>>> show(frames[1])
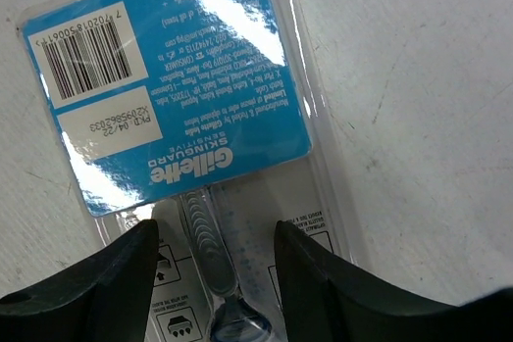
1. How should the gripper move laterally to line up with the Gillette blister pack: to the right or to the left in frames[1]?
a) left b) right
a
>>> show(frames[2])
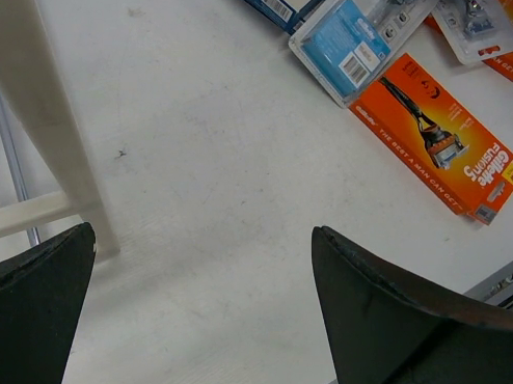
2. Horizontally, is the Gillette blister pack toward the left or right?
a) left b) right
b
